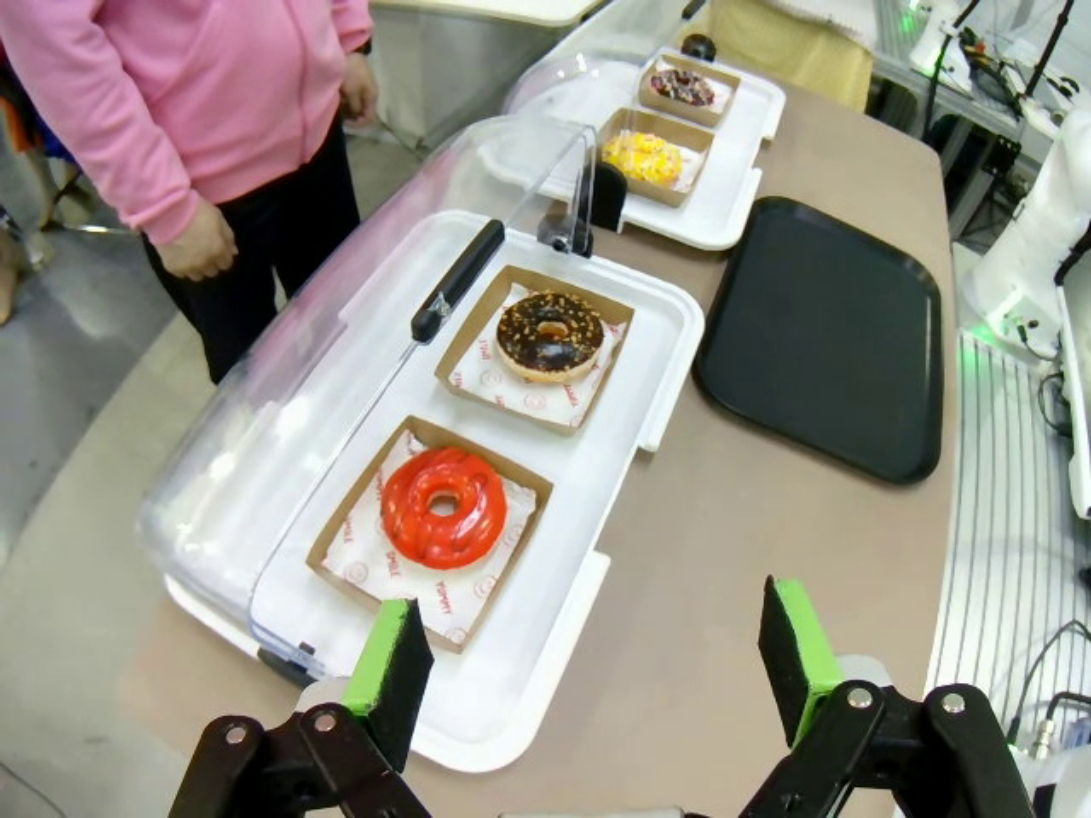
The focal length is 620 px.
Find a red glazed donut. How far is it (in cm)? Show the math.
Location: (437, 541)
Opposite edges: (382, 508), (505, 508)
Size in the image = 505 - 382 = 123 px
Actual size ~ 8.8 cm
Distance from the camera = focal length * actual size / size in the image = 620 * 8.8 / 123 = 44.4 cm
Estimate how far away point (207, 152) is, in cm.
63.7
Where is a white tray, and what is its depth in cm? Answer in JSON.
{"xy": [710, 220], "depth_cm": 66.4}
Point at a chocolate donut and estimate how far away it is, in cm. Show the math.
Location: (551, 331)
Opposite edges: (496, 333), (602, 341)
Size in the image = sqrt((602 - 496)**2 + (341 - 333)**2) = 106 px
Actual size ~ 9.2 cm
Distance from the camera = focal length * actual size / size in the image = 620 * 9.2 / 106 = 53.8 cm
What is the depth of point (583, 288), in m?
0.56
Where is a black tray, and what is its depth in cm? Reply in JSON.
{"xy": [824, 341], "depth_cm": 59.3}
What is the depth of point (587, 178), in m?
0.53
